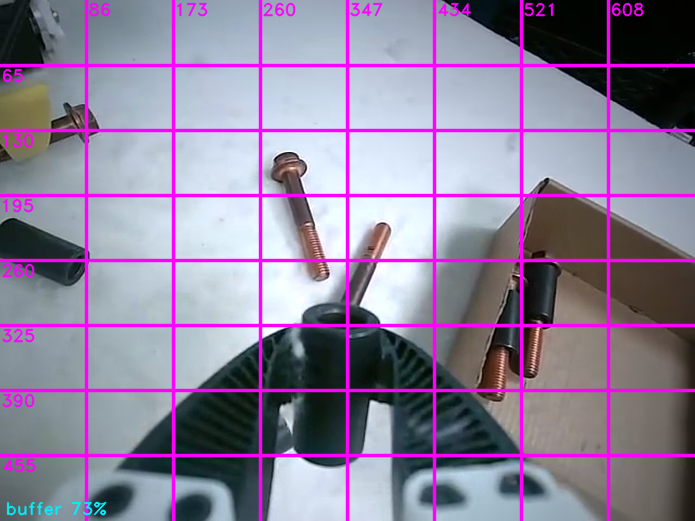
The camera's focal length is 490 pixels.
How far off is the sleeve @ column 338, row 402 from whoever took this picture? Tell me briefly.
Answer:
Estimated at 12.0 cm.
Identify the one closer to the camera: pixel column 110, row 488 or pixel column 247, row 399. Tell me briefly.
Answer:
Pixel column 110, row 488 is the nearer one.
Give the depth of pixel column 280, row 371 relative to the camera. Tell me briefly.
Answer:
11.3 cm or so.
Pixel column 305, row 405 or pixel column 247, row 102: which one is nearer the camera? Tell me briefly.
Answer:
Should be pixel column 305, row 405.
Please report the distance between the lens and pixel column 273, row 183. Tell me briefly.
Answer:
27.7 cm from the camera.
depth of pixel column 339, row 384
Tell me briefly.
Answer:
Approximately 11.8 cm.
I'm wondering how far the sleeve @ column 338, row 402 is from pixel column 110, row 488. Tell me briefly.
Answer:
~5.7 cm
